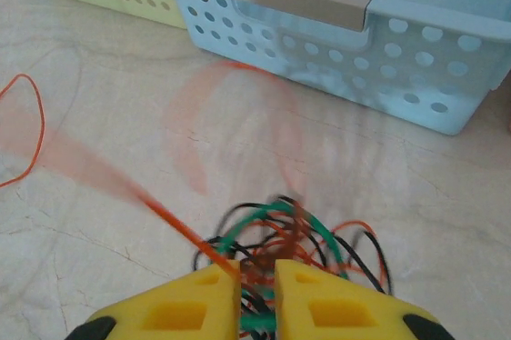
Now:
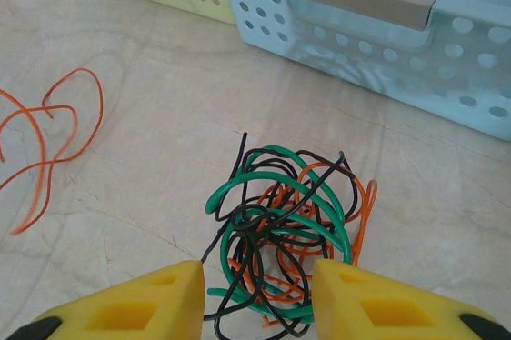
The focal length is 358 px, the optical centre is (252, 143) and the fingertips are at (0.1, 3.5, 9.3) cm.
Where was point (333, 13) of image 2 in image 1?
[277, 16]
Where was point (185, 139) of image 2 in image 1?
[138, 148]
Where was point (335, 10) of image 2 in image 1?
[278, 13]
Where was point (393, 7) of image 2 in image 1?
[330, 9]
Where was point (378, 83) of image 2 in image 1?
[327, 83]
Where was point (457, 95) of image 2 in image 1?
[401, 92]
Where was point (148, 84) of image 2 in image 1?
[99, 92]
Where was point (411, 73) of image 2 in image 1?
[357, 72]
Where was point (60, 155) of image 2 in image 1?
[6, 171]
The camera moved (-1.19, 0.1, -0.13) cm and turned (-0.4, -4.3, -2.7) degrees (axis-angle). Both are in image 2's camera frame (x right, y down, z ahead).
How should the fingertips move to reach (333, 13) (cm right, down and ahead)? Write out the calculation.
In image 1: (277, 16)
Lens distortion: small
Corrected for the turn = (277, 16) rotated by (0.4, 4.3, 2.7) degrees = (310, 14)
Shift in x = 310 - 333 = -23 px
Pixels from centre = 310 - 252 = 58 px
Depth = (focal length · move right - pixels from centre · move ahead) / shift = (358 · (-1.19) - 58 · (-0.13)) / (-23) = (-426.02 - (-7.54)) / (-23) = -418.48 / (-23) = 18.2 cm
Right of the camera = (x - centre x) · depth / focal length = (333 - 252) · 18.2 / 358 = 4.1 cm
Down from the camera = (y - centre y) · depth / focal length = (13 - 143) · 18.2 / 358 = -6.6 cm
Offset = (right, down, depth) - fingertips = (4.1, -6.6, 18.2) - (0.1, 3.5, 9.3) = (4.0, -10.1, 8.9) cm
Is that point where the fingertips would close? no
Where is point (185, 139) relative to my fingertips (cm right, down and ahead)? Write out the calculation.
In image 1: (138, 148)
Lens distortion: small
Corrected for the turn = (138, 148) rotated by (0.4, 4.3, 2.7) degrees = (167, 141)
Shift in x = 167 - 185 = -18 px
Pixels from centre = 167 - 252 = -85 px
Depth = (focal length · move right - pixels from centre · move ahead) / shift = (358 · (-1.19) - (-85) · (-0.13)) / (-18) = (-426.02 - 11.05) / (-18) = -437.07 / (-18) = 24.3 cm
Right of the camera = (x - centre x) · depth / focal length = (185 - 252) · 24.3 / 358 = -4.5 cm
Down from the camera = (y - centre y) · depth / focal length = (139 - 143) · 24.3 / 358 = -0.3 cm
Offset = (right, down, depth) - fingertips = (-4.5, -0.3, 24.3) - (0.1, 3.5, 9.3) = (-4.6, -3.8, 15.0) cm
Is that point where the fingertips would close? no
